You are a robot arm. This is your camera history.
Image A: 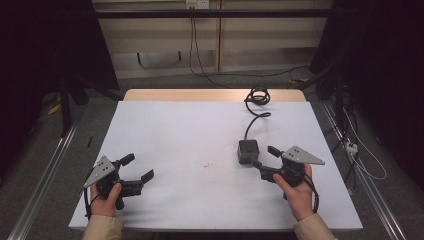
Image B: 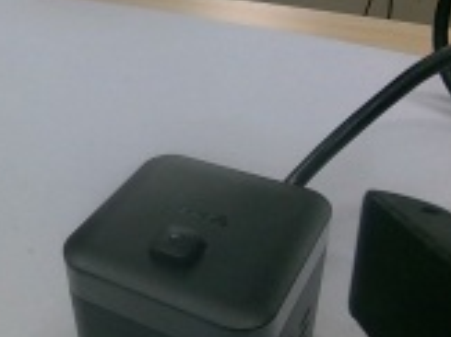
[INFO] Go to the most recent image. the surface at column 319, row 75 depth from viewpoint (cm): 36.6
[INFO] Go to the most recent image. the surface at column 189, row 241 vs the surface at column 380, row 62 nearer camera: surface at column 189, row 241
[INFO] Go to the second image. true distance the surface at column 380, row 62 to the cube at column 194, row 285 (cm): 27.0
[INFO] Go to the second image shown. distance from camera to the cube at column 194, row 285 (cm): 14.7
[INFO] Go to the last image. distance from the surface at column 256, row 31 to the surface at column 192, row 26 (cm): 4.4
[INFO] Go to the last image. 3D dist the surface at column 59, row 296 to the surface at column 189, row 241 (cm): 8.6
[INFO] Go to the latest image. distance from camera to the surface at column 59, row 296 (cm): 21.7
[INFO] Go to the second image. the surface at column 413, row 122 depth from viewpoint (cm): 32.5
